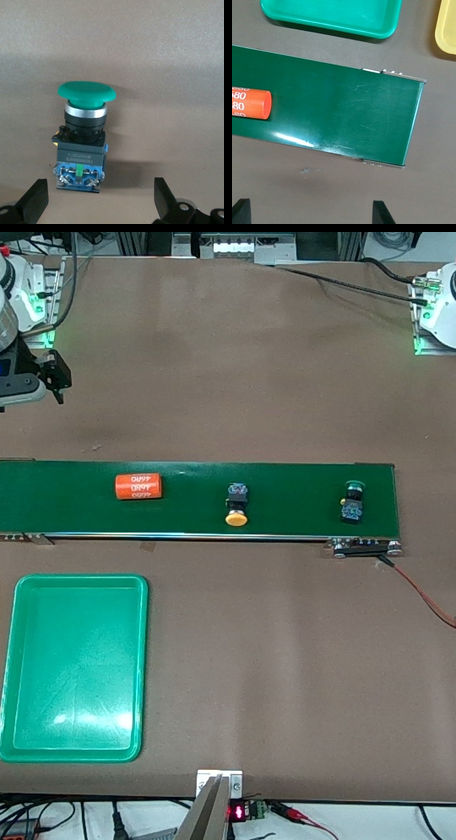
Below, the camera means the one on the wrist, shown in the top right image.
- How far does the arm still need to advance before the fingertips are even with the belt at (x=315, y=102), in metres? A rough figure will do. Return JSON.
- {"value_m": 0.20}
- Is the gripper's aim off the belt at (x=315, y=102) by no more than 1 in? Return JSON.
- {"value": false}
